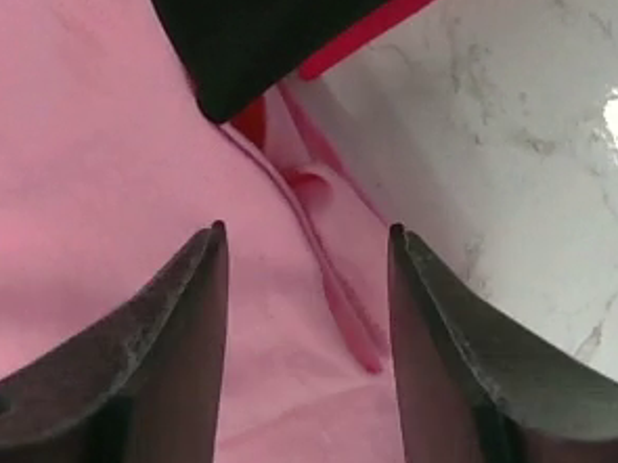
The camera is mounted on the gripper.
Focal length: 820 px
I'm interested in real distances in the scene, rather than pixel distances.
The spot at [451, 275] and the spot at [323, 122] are 9cm apart.
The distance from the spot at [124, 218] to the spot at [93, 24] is 5cm.
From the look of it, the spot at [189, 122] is 20cm from the camera.
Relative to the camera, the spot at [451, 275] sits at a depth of 12cm.
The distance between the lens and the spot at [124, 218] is 22cm.
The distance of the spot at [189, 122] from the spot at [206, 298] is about 9cm.
